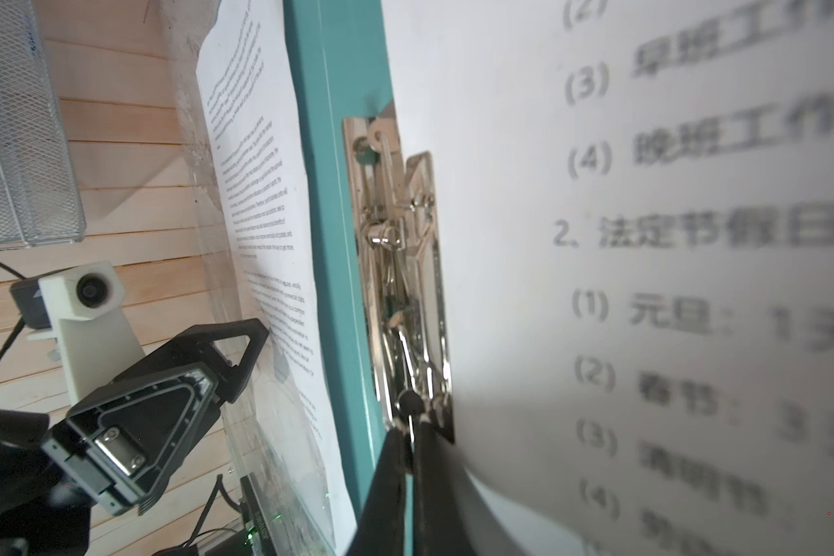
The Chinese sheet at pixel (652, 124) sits 4.1 cm from the camera.
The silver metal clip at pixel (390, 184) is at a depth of 8.6 cm.
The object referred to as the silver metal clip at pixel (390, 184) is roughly 7.5 cm long.
